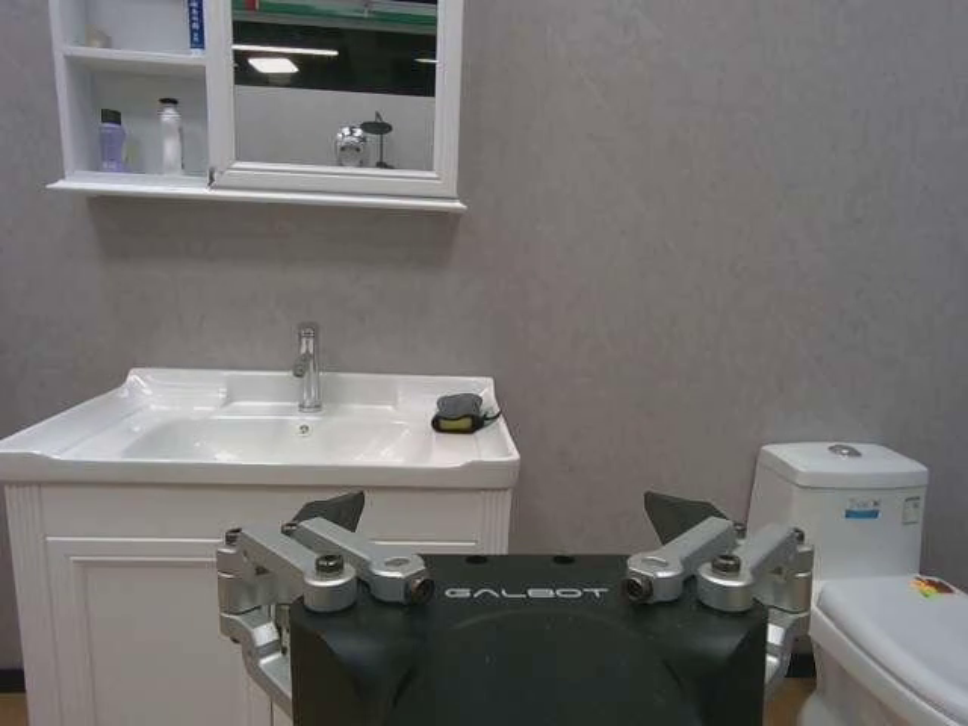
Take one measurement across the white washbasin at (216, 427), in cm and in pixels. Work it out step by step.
Actual size ≈ 79.6 cm
Opposite edges: (38, 424), (507, 432)
Size in pixels = √((507 − 38)² + (432 − 424)²) = 469 px
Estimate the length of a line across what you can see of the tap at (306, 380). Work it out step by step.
Actual size ≈ 19.6 cm
Opposite edges: (304, 322), (308, 412)
Size in pixels = √((308 − 304)² + (412 − 322)²) = 90 px
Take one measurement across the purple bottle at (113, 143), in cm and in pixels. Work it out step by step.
Actual size ≈ 11.7 cm
Opposite edges: (113, 111), (113, 171)
Size in pixels = 171 − 111 = 60 px
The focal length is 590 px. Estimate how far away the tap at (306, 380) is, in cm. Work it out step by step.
Distance = focal length × actual size ÷ size in pixels = 590 × 19.6 ÷ 90 = 128.5 cm
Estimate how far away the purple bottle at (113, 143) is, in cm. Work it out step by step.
Distance = focal length × actual size ÷ size in pixels = 590 × 11.7 ÷ 60 = 115.0 cm
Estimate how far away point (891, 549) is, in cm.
134.2
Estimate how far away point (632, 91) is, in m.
1.29
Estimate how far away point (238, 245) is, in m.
1.28
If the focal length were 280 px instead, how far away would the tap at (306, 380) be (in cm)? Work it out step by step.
Distance = focal length × actual size ÷ size in pixels = 280 × 19.6 ÷ 90 = 61.0 cm
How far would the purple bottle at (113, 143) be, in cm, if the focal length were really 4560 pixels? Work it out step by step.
Distance = focal length × actual size ÷ size in pixels = 4560 × 11.7 ÷ 60 = 889.2 cm
